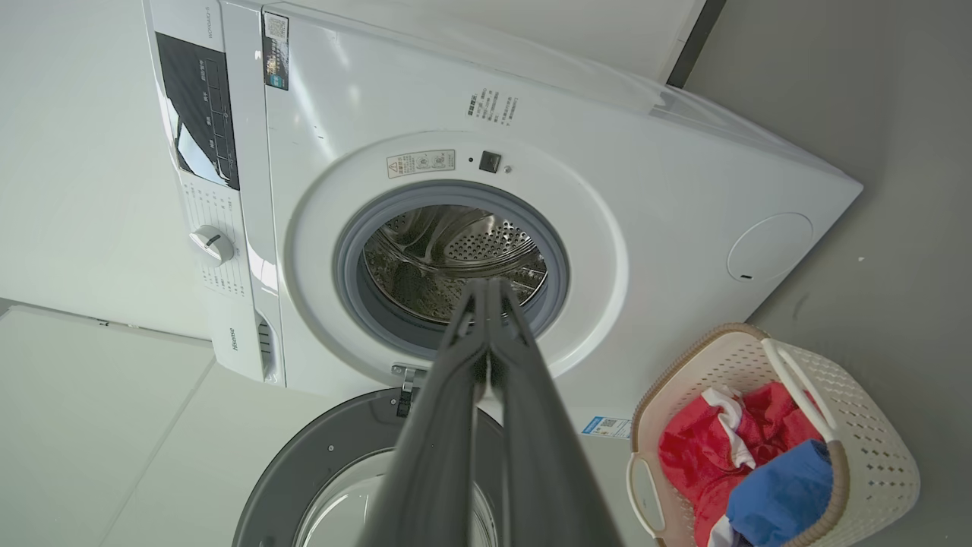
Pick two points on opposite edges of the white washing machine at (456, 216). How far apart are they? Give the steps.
Actual size ≈ 83.5 cm
Edge pixels: (184, 201), (819, 238)
Size in the image = √((819 − 184)² + (238 − 201)²) = 636 px
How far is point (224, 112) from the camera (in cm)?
39.0
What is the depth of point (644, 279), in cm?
52.1
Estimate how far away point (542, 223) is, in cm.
48.9
